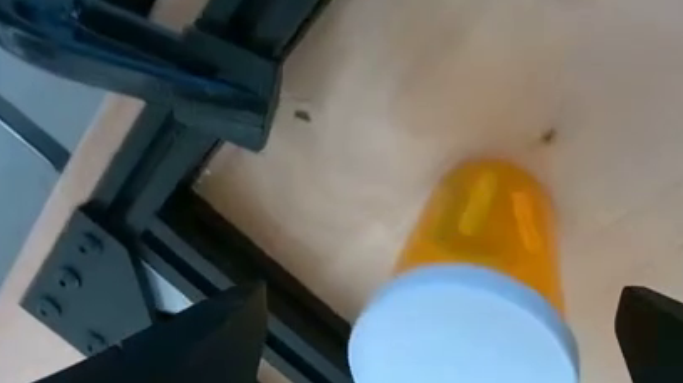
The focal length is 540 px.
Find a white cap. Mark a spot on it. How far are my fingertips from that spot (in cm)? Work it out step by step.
Where the fingertips would meet: at (445, 312), depth ≈ 11.0 cm
White cap: at (462, 343), depth ≈ 10.1 cm
Ahead = object depth - fingertip depth = 10.1 - 11.0 = -0.9 cm
Right of the fingertips ≈ 0.3 cm
Down from the fingertips ≈ 0.4 cm
Distance = sqrt(ahead^2 + right^2 + down^2) = sqrt((-0.9)^2 + 0.3^2 + 0.4^2) = 1.0 cm
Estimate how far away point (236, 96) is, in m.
0.132
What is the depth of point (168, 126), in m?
0.153
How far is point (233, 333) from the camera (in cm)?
8.8
